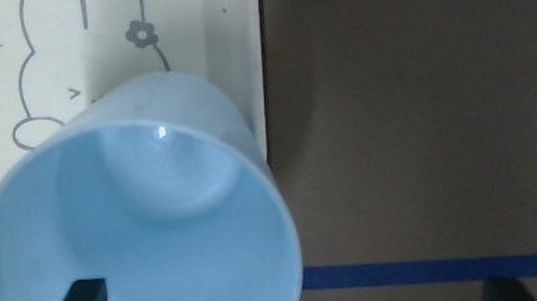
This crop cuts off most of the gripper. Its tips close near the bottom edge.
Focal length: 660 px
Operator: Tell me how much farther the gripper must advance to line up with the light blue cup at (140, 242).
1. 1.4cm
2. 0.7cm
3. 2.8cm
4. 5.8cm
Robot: 4
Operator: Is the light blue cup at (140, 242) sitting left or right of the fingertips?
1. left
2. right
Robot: 1
